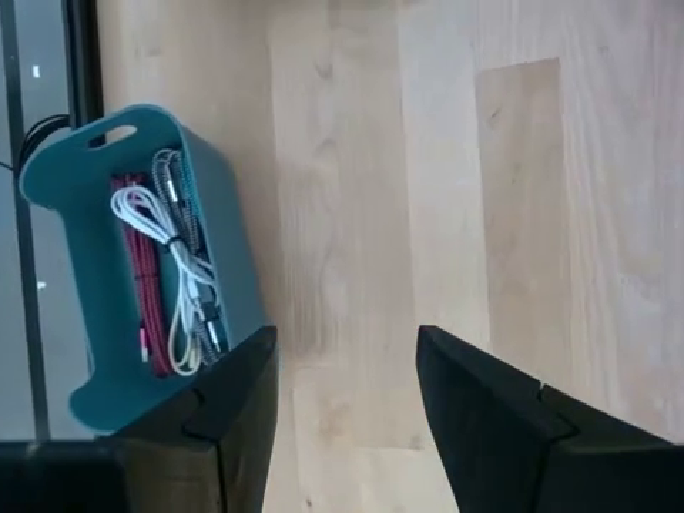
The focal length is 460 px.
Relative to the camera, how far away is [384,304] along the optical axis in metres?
0.325

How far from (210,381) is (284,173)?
280 millimetres

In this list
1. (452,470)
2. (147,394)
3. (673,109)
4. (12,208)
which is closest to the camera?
(452,470)

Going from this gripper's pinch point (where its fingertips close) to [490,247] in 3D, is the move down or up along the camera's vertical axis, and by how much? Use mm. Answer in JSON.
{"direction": "up", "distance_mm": 26}

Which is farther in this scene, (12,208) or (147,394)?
(12,208)

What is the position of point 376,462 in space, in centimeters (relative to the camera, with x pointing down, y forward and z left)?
(14.8, 33.1, -2.4)

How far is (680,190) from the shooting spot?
27.6 cm

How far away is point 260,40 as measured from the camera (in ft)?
1.118

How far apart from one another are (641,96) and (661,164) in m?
0.041

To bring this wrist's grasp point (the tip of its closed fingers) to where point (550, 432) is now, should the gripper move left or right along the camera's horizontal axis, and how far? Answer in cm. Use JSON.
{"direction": "right", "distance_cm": 2.7}

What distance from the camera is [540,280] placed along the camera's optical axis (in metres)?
0.298

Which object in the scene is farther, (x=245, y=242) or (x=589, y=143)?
(x=245, y=242)

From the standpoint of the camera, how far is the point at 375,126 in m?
0.321

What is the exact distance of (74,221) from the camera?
342 millimetres

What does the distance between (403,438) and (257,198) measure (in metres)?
0.203

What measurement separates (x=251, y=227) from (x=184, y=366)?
12.3cm

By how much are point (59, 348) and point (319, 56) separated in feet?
5.105

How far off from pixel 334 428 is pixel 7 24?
6.064 feet

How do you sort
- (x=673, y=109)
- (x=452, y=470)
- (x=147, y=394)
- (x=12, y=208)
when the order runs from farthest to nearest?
(x=12, y=208) > (x=147, y=394) > (x=673, y=109) > (x=452, y=470)

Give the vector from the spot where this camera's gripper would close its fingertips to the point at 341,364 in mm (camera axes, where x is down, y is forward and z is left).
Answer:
(58, 225, 2)

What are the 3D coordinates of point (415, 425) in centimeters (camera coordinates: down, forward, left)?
(11.7, 32.3, -5.0)

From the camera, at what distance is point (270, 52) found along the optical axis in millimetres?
339

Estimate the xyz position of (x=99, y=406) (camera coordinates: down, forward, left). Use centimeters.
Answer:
(10.5, 30.7, 17.0)

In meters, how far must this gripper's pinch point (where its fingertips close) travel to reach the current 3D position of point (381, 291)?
0.217

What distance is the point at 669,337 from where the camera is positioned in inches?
11.06

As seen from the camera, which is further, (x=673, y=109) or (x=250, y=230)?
(x=250, y=230)

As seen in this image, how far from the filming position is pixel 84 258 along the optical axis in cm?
34.5
